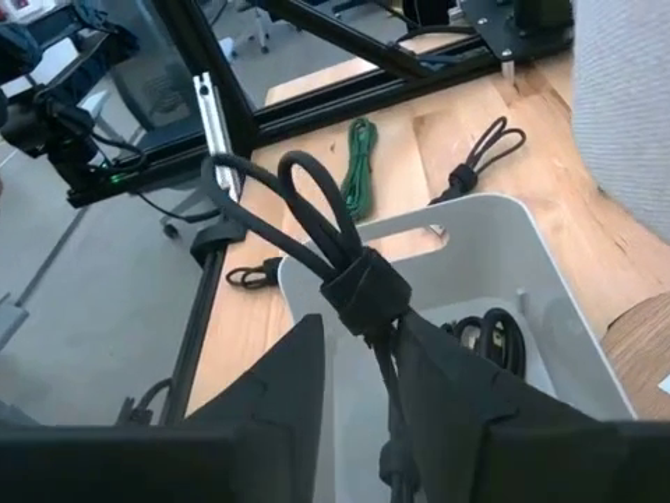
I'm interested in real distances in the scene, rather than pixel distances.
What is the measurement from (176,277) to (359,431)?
1763 millimetres

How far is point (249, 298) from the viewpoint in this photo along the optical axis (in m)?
0.38

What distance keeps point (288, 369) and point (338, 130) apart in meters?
0.49

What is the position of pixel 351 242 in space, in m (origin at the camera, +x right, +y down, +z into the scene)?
(0.004, -0.002, 0.112)

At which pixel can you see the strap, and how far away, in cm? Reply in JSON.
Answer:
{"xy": [366, 296], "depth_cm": 10.8}

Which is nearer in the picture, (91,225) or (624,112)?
(624,112)

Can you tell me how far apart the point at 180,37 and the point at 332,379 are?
15.98 inches

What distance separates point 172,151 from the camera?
0.63 m

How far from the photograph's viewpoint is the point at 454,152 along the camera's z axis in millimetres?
427

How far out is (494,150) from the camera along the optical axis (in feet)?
1.34

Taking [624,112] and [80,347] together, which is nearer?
[624,112]

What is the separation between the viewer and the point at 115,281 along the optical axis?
2022 mm

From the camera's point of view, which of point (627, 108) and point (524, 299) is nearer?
point (627, 108)

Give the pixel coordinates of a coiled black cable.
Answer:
(321, 242)

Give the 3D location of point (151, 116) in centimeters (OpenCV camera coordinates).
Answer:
(-80.9, -59.3, 195.6)

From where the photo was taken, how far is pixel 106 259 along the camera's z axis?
2.19m

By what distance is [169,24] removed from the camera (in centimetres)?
47.1

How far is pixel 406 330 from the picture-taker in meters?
0.10

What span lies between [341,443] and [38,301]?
2380mm
